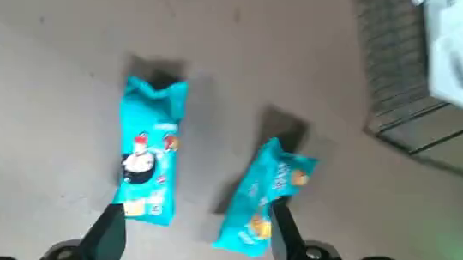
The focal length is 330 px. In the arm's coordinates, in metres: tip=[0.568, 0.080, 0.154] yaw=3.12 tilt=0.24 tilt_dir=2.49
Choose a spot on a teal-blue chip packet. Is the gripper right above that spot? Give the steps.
Teal-blue chip packet: at (151, 112)
Spot straight below the gripper: (179, 129)
Gap right in the picture ≈ -0.021 m
Gap up in the picture ≈ 0.015 m
Picture right, in the arm's axes = (cos(yaw), sin(yaw)) = (cos(3.12), sin(3.12)) = (-1.000, 0.022)
Picture up, in the arm's axes = (-sin(yaw), cos(yaw)) = (-0.022, -1.000)
Move = gap right * picture right + gap up * picture up = -0.021 * (-1.000, 0.022) + 0.015 * (-0.022, -1.000) = (0.021, -0.015) m
Goal = tip + move = (0.568, 0.080) + (0.021, -0.015) = (0.589, 0.065) m
Distance to move = sqrt(0.021^2 + (-0.015)^2) = 0.026 m
Lined up (within 0.02 m)? 0.026 >= 0.02, so no
